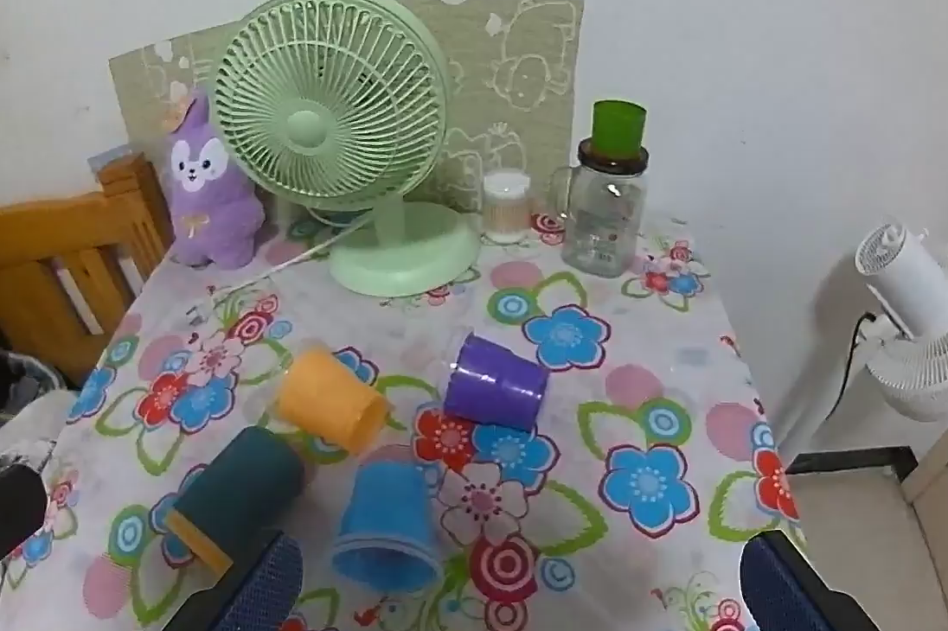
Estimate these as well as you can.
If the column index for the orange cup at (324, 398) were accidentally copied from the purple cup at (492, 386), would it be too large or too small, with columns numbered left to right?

too large

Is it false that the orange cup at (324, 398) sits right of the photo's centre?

yes

